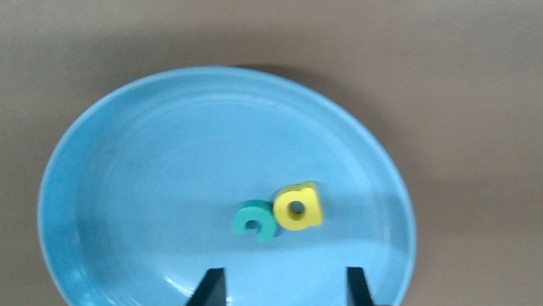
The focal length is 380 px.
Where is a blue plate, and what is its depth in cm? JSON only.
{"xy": [143, 171], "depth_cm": 20.5}
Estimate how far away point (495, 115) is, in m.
0.20
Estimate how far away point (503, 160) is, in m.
0.21
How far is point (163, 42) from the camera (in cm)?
18.7
